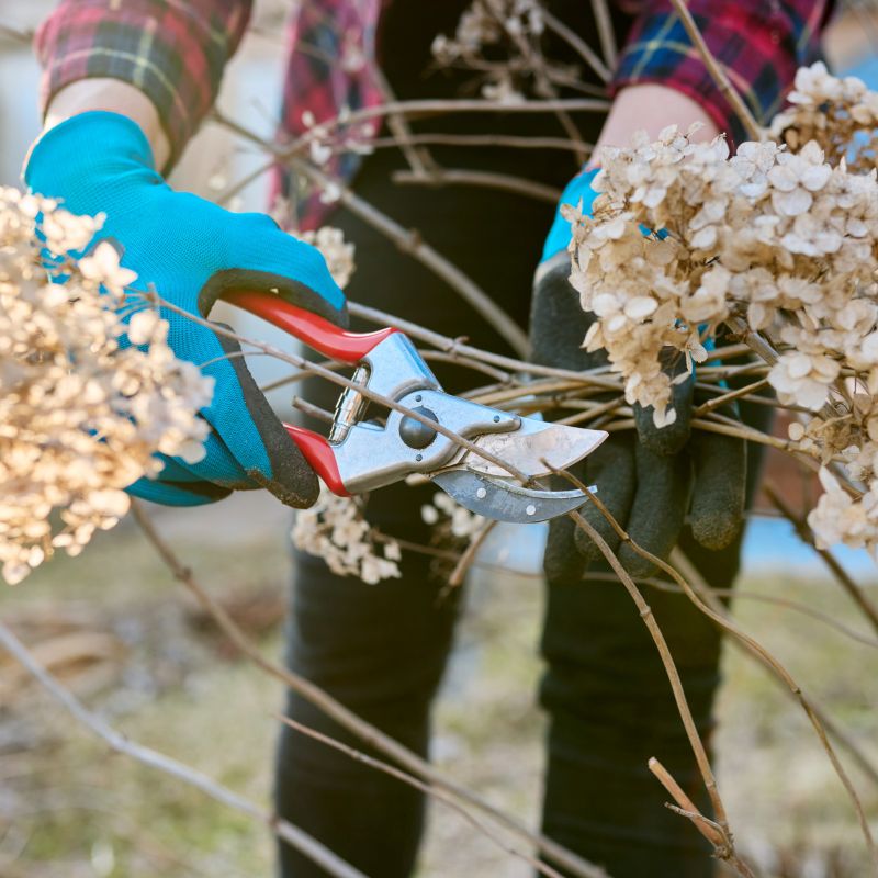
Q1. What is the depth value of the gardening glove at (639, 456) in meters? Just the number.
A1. 0.628

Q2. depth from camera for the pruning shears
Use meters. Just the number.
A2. 0.615

